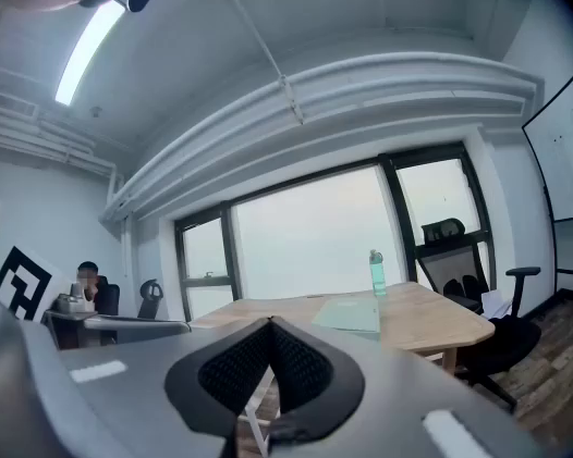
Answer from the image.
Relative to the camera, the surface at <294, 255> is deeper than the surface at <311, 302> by 0.55 m.
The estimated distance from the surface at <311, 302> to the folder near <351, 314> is 0.47 m.
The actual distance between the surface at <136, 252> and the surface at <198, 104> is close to 2.25 m.
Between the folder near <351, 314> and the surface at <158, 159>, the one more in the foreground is the folder near <351, 314>.
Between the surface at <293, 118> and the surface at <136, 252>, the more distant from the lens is the surface at <136, 252>.
